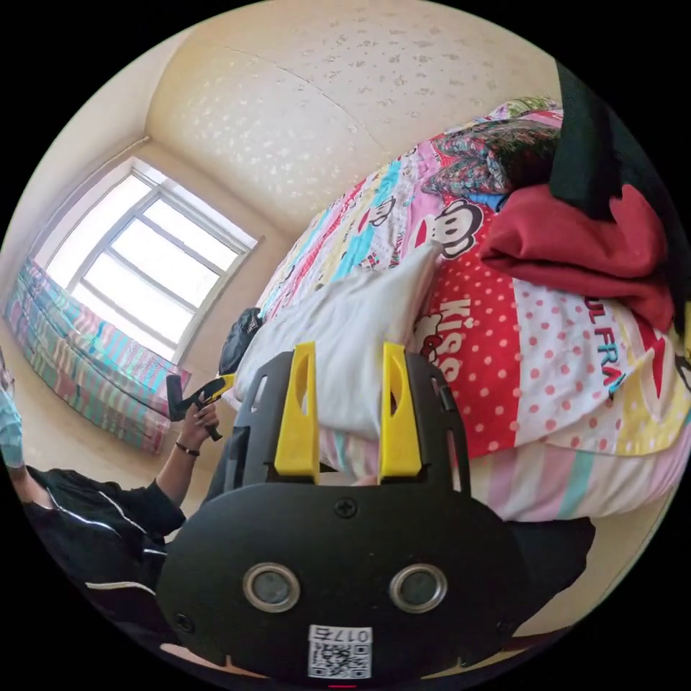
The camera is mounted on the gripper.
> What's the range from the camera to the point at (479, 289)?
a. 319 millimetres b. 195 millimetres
b
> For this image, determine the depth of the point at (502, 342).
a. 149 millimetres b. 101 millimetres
a
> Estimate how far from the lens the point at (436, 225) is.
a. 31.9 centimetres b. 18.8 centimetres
a
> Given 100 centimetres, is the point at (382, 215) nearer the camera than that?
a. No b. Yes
b
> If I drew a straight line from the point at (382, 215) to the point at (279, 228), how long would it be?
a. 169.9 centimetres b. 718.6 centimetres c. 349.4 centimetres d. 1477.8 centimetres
a
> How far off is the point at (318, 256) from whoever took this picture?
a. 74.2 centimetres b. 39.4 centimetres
a
